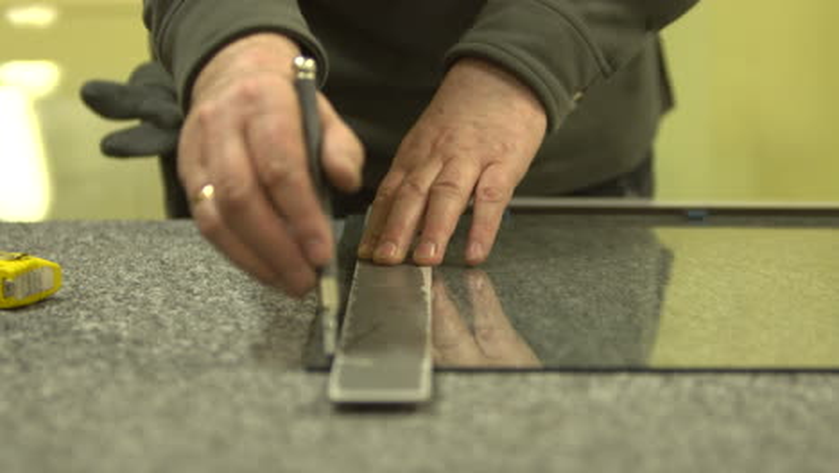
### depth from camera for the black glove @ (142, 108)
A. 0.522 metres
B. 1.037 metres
B.

